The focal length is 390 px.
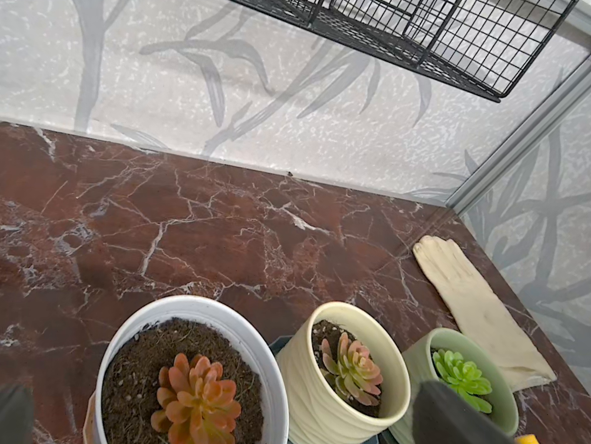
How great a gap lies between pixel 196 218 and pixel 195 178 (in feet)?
0.245

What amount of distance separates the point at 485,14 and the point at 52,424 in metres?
0.716

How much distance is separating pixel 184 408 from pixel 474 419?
8.53 inches

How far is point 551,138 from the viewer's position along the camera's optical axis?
0.853m

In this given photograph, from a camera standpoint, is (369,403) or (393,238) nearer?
(369,403)

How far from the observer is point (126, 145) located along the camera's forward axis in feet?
1.756

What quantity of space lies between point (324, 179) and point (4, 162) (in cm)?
53.2

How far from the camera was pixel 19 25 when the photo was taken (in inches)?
15.83

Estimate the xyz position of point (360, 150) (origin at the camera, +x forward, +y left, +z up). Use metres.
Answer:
(0.772, -0.113, 0.129)

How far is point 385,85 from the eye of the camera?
0.681 metres

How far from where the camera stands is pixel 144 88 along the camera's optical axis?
0.521m

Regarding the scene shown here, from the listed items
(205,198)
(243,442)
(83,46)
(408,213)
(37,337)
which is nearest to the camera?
(243,442)

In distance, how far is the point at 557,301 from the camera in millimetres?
838

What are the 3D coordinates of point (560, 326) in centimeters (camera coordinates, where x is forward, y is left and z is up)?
(83.3, -45.6, -16.6)

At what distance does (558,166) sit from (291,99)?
0.537 metres

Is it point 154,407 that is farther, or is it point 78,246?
point 78,246

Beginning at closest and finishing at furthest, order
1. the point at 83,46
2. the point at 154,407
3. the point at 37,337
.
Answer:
the point at 154,407 < the point at 37,337 < the point at 83,46

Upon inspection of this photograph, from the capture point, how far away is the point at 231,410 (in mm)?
283

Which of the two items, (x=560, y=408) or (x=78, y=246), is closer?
(x=78, y=246)

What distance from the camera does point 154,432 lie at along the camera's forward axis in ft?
0.835

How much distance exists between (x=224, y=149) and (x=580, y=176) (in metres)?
0.640

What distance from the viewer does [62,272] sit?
1.236 feet

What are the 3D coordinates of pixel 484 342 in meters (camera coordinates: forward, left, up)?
(0.672, -0.268, -0.161)
